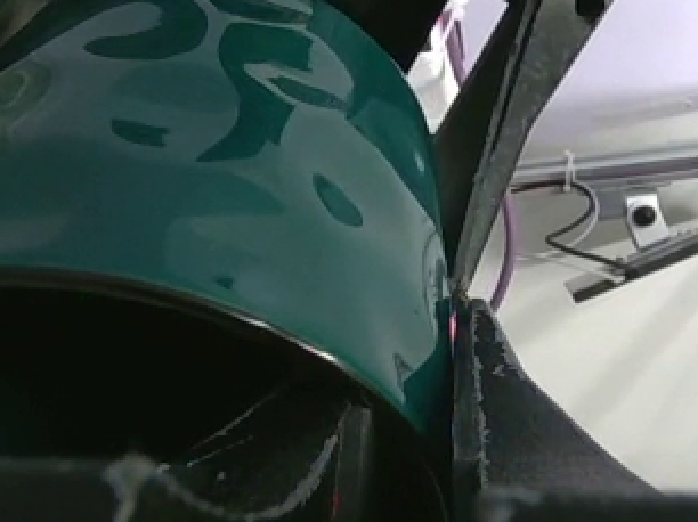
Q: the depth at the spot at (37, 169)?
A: approx. 9.7 centimeters
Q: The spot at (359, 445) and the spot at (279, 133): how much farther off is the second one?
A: approx. 2.3 centimeters
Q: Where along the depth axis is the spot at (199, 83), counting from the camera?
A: approx. 11.2 centimeters
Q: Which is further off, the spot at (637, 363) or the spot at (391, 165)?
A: the spot at (637, 363)
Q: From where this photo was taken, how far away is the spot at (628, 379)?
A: approx. 125.6 centimeters
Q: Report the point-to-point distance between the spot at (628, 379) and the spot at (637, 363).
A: approx. 3.4 centimeters
